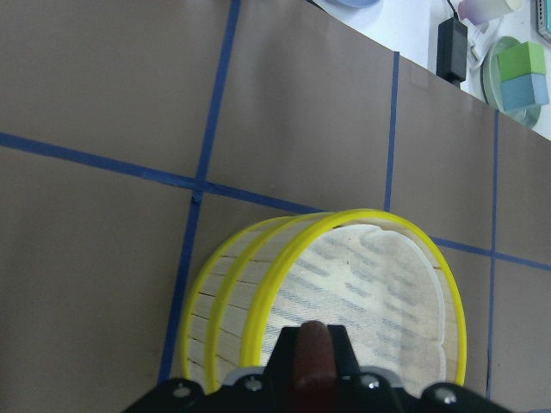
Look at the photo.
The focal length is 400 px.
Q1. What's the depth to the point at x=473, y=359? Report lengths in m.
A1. 0.56m.

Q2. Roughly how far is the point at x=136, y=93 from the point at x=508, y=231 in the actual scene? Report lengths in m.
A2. roughly 0.59m

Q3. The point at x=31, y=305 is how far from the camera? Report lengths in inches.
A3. Maybe 11in.

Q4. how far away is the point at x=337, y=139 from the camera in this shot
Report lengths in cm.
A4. Its depth is about 46cm.

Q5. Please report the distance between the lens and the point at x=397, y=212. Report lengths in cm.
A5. Maybe 50cm.

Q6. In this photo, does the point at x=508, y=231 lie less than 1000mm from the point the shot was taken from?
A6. yep

